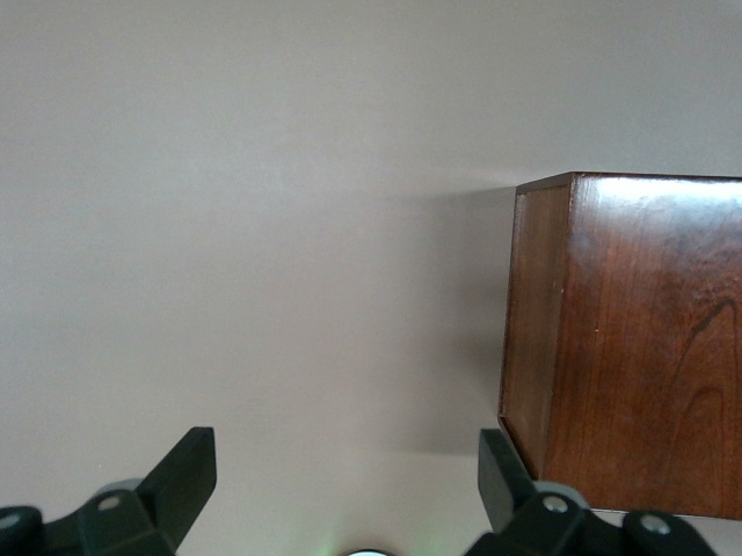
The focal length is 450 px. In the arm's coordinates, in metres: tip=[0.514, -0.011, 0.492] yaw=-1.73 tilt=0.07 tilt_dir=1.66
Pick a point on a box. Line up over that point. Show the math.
Box: pixel (649, 348)
Spot straight below the gripper: (389, 289)
Error right in the picture: about 0.260 m
Error up in the picture: about -0.034 m
Picture right, in the arm's axes = (cos(yaw), sin(yaw)) = (cos(-1.73), sin(-1.73)) = (-0.159, -0.987)
Picture up, in the arm's axes = (-sin(yaw), cos(yaw)) = (0.987, -0.159)
Move = error right * picture right + error up * picture up = 0.260 * (-0.159, -0.987) + (-0.034) * (0.987, -0.159) = (-0.075, -0.251) m
Goal = tip + move = (0.514, -0.011) + (-0.075, -0.251) = (0.439, -0.262) m
Length of the move = sqrt((-0.075)^2 + (-0.251)^2) = 0.262 m
Lined up before the move (within 0.02 m)? 0.262 >= 0.02, so no
